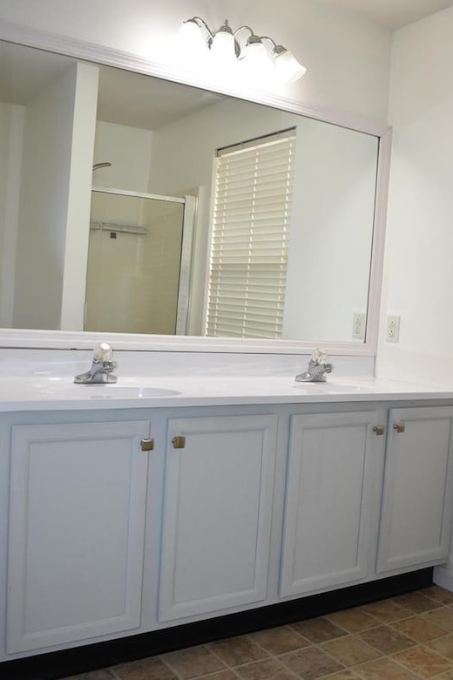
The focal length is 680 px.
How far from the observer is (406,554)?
2625mm

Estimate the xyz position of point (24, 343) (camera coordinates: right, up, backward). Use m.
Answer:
(-0.66, -0.01, -2.23)

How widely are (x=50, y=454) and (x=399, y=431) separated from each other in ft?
4.35

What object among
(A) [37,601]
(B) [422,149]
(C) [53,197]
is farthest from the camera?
(B) [422,149]

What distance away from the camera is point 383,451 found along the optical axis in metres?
2.52

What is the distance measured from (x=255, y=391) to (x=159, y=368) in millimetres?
419

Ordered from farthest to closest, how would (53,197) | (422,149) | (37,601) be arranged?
(422,149) → (53,197) → (37,601)

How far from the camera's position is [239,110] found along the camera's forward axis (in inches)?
103

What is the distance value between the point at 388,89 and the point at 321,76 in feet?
1.28

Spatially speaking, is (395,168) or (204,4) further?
(395,168)

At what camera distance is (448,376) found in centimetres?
278

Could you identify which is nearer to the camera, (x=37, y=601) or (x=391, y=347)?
(x=37, y=601)

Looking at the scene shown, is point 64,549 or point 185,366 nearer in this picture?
point 64,549

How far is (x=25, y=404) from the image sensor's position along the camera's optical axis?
1.73 metres

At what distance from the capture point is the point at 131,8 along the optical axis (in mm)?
2362

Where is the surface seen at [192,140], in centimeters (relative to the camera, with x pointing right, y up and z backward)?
(-13, 73, -252)

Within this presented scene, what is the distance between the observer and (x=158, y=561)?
202 cm

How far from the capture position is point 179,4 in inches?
97.0

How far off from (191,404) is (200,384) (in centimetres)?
38

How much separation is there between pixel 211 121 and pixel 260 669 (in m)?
1.88

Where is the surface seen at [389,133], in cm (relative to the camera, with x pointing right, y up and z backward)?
(72, 91, -304)

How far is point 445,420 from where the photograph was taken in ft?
8.78

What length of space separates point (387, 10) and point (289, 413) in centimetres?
176
